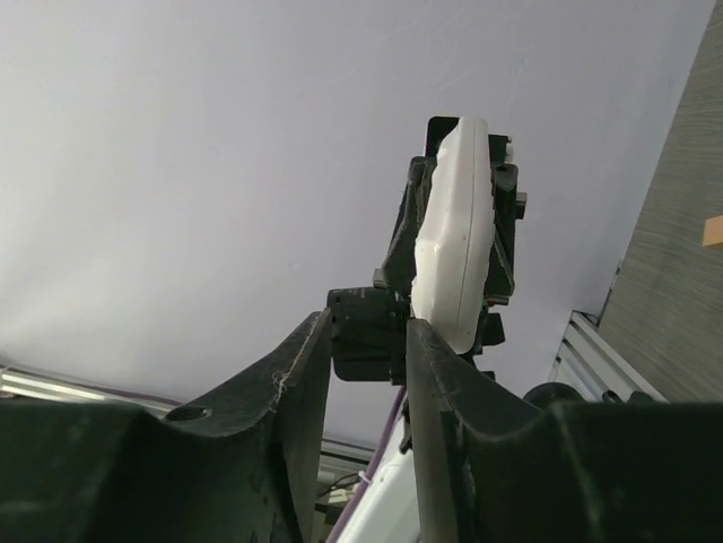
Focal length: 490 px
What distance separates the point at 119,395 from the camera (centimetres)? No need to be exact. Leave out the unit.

76

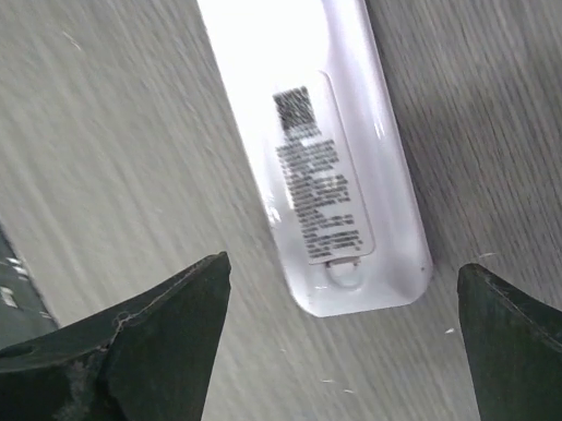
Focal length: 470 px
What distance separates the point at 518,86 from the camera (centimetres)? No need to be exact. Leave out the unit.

13

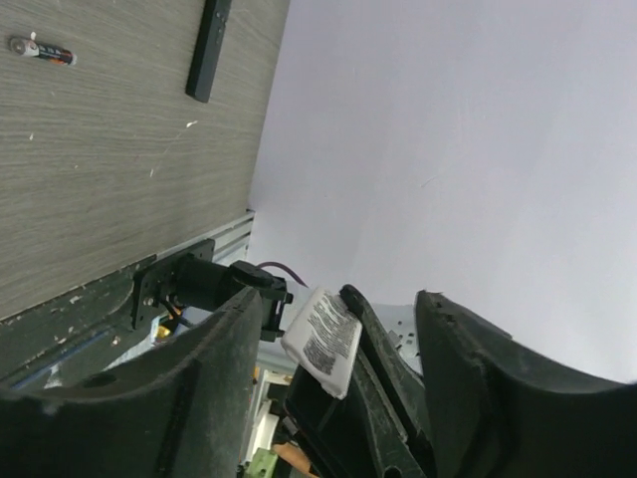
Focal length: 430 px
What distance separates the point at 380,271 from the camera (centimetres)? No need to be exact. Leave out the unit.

84

